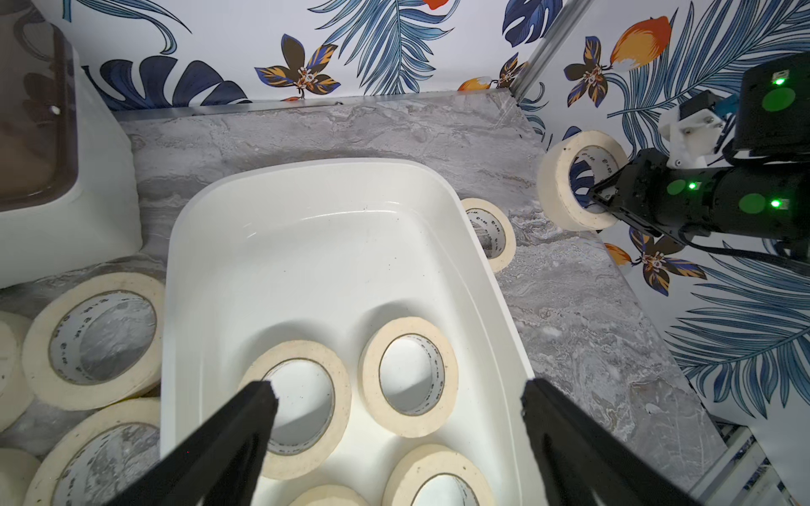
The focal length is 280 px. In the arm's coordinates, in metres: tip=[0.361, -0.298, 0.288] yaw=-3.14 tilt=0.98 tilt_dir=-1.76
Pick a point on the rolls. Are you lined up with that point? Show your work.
Rolls: pixel (409, 376)
Spot straight below the gripper: (336, 395)
Offset right in the image ≈ 0.091 m
Offset up in the image ≈ 0.019 m
Image right, in the arm's axes = (cos(yaw), sin(yaw)) = (cos(-3.14), sin(-3.14)) = (-1.000, -0.002)
Image up, in the arm's axes = (-sin(yaw), cos(yaw)) = (0.002, -1.000)
Move = offset right × image right + offset up × image up = 0.091 × (-1.000, -0.002) + 0.019 × (0.002, -1.000) = (-0.091, -0.019) m
Goal = tip + move = (0.361, -0.298) + (-0.091, -0.019) = (0.270, -0.317) m
Distance to move = √((-0.091)² + (-0.019)²) = 0.093 m
Lined up (within 0.02 m)? 0.093 ≥ 0.02, so no
